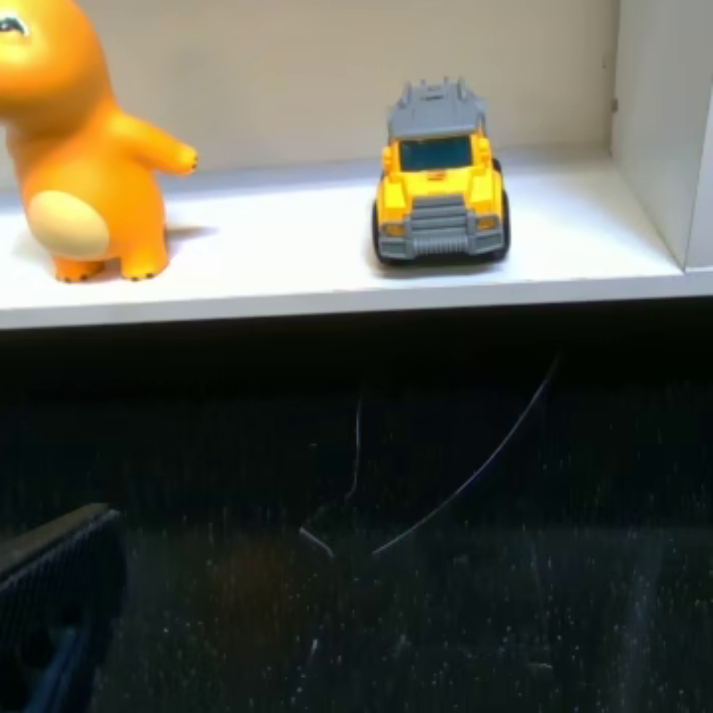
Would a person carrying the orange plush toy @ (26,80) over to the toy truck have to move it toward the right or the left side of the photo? Right.
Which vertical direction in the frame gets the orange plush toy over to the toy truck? Down.
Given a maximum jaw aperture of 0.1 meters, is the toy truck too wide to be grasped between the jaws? No.
